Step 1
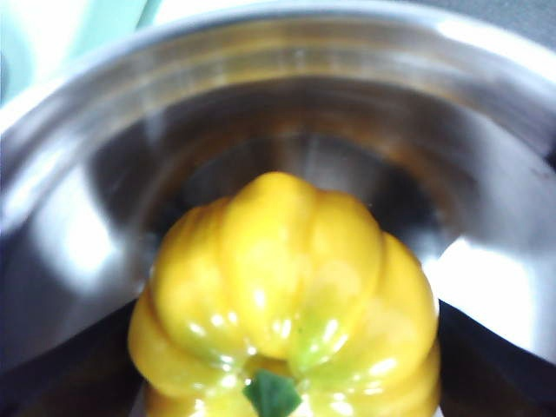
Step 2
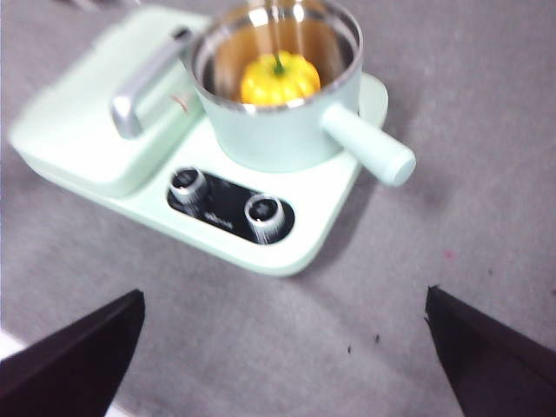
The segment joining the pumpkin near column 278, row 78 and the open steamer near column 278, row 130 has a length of 0.067 metres.
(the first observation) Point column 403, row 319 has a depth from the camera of 0.074 metres.
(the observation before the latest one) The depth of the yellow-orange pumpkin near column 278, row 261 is 0.072 metres.
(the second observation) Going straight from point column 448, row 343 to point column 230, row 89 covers 0.336 metres.
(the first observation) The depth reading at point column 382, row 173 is 0.123 metres.
